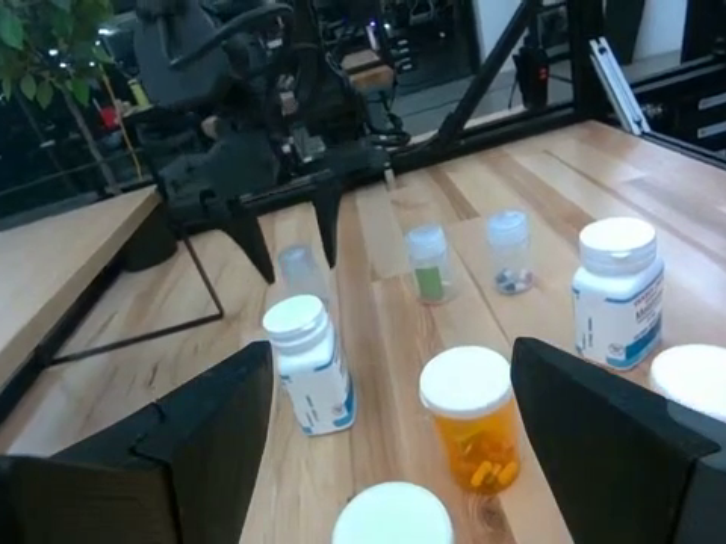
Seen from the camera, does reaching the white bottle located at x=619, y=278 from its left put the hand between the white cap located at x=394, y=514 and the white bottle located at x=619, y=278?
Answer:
yes
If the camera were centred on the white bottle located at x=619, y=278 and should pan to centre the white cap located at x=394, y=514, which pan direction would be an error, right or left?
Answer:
right
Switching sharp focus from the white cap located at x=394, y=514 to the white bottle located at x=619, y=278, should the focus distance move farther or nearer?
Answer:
farther
